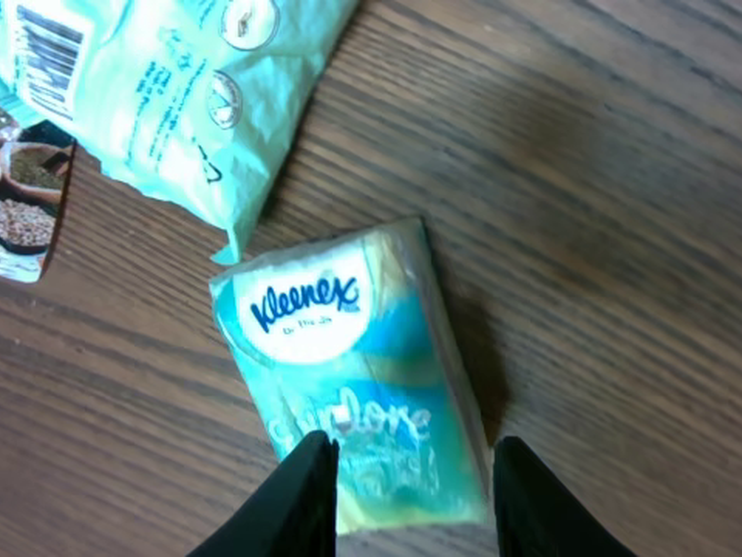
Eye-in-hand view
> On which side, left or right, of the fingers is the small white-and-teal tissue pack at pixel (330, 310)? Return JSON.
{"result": "left"}
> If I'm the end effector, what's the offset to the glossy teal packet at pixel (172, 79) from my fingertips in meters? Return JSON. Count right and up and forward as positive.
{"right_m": -0.058, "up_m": 0.065, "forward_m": 0.048}
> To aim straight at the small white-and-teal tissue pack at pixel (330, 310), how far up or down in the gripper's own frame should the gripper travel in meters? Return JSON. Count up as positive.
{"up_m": 0.018}
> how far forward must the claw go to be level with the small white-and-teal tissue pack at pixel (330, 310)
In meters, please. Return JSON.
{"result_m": 0.027}
